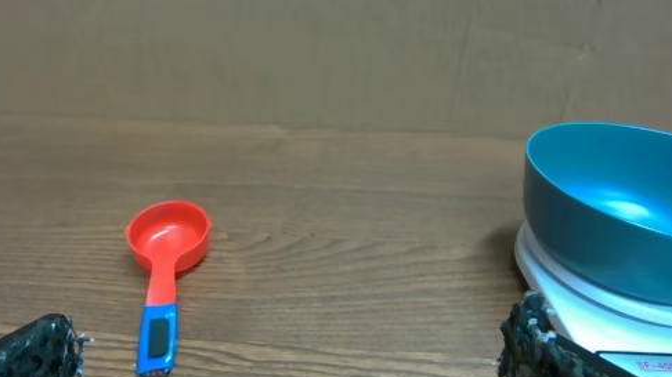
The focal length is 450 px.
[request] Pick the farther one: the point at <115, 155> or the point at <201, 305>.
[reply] The point at <115, 155>.
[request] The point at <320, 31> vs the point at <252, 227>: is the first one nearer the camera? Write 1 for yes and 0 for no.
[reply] 0
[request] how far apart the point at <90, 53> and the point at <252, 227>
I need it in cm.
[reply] 35.6 cm.
